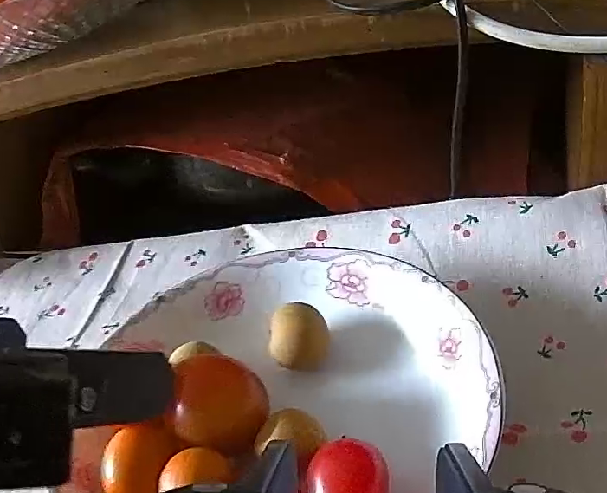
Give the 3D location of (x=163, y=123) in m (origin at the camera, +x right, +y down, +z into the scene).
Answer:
(-0.098, -0.086, 0.437)

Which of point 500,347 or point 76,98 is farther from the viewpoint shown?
point 76,98

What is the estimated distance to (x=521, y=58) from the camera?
1.619 ft

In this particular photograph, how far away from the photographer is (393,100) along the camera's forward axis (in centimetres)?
42.4

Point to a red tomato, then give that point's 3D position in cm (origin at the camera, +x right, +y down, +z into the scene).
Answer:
(348, 485), at (1.4, 7.9, 20.2)

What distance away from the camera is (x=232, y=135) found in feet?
1.334

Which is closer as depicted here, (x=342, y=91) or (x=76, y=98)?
(x=76, y=98)

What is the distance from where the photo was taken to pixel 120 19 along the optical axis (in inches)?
14.76

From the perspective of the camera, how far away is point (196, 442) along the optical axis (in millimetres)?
231

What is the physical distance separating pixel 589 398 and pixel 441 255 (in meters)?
0.104

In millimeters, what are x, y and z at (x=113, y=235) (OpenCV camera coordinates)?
(-141, -10, 466)

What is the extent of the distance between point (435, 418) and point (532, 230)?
0.364 feet

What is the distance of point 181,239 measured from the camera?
392mm

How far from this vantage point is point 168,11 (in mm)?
361

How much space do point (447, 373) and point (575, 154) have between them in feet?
0.485

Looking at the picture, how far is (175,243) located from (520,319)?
0.212 metres

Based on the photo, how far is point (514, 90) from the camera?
47.5cm

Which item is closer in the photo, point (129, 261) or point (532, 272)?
point (532, 272)
